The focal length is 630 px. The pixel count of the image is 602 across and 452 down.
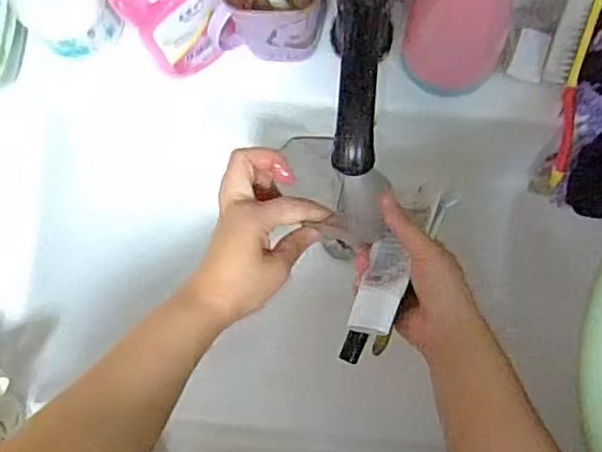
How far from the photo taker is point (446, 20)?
495 mm

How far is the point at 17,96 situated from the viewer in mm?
600

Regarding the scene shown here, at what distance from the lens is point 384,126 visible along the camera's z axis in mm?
603

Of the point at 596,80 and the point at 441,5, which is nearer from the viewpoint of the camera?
the point at 441,5

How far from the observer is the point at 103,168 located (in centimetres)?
62.0

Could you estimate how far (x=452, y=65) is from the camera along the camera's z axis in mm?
540

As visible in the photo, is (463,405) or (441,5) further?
(441,5)

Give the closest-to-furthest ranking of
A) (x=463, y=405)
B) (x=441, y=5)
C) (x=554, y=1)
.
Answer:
1. (x=463, y=405)
2. (x=441, y=5)
3. (x=554, y=1)

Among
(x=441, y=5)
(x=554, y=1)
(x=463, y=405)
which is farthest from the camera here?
(x=554, y=1)

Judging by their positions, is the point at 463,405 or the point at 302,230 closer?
the point at 463,405

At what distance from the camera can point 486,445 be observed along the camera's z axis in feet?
1.376

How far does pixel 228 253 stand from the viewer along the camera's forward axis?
0.455 m

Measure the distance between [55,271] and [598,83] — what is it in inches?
20.22

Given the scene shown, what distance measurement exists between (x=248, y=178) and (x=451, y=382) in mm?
216

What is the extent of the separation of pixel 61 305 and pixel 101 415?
0.832ft

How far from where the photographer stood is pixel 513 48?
555 mm

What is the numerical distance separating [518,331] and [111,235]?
16.49 inches

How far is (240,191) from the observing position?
48.9cm

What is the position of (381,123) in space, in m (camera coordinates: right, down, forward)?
(0.077, -0.094, 0.603)

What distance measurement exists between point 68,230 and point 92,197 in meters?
0.039

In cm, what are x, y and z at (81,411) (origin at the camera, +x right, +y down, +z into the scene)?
(-13.0, 11.0, 37.0)

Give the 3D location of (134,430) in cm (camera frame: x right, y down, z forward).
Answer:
(-10.4, 12.8, 38.7)

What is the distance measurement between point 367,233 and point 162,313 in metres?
0.213
